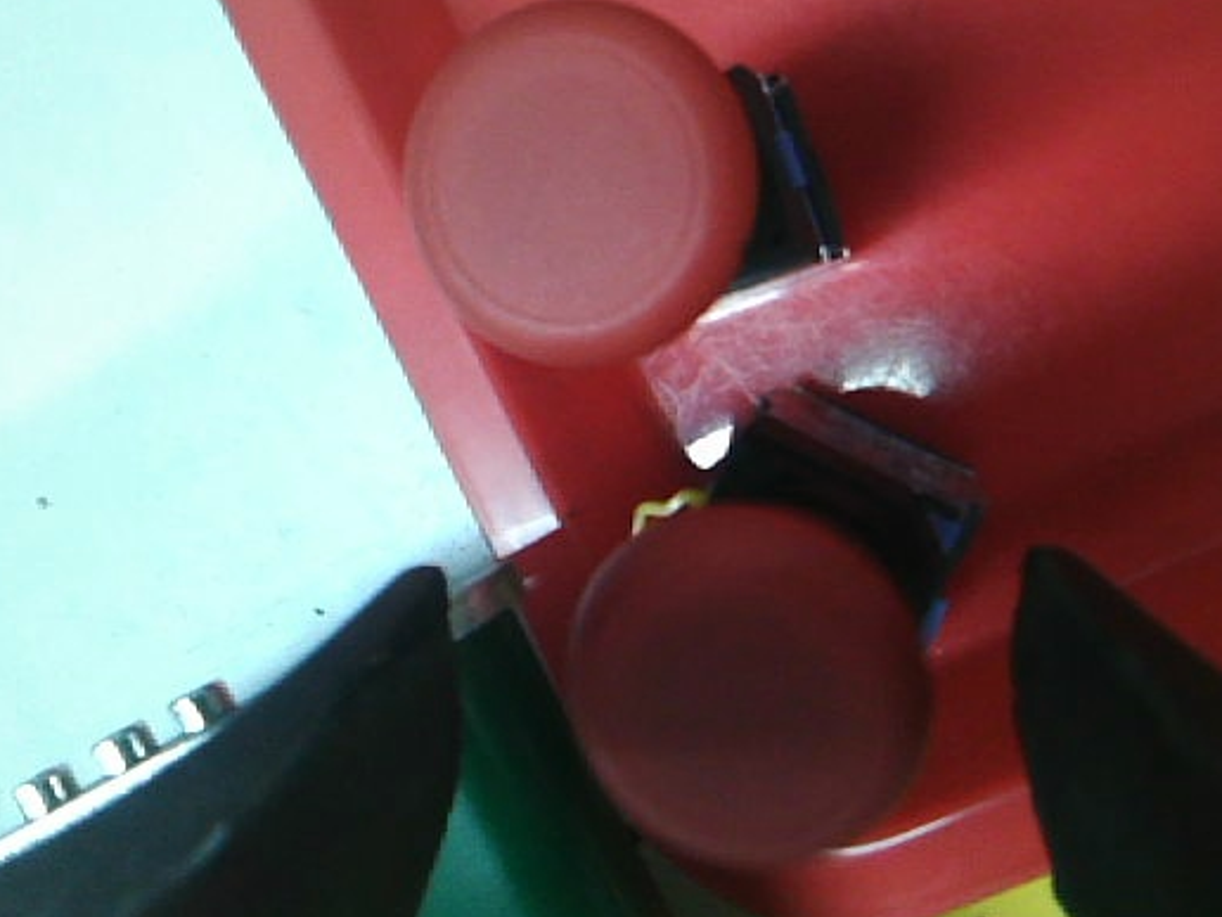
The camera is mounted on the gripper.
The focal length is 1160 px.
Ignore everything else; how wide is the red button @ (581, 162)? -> 3.7 cm
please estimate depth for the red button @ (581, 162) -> 12.0 cm
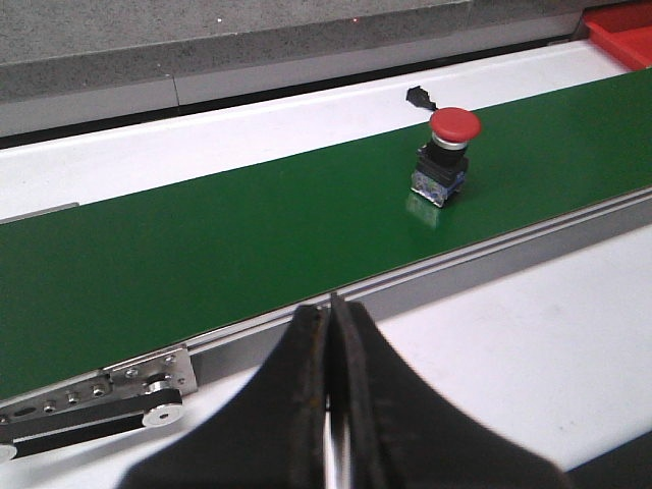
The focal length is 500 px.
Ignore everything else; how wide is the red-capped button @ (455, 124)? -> 3.5 cm
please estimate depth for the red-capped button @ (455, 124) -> 35.8 cm
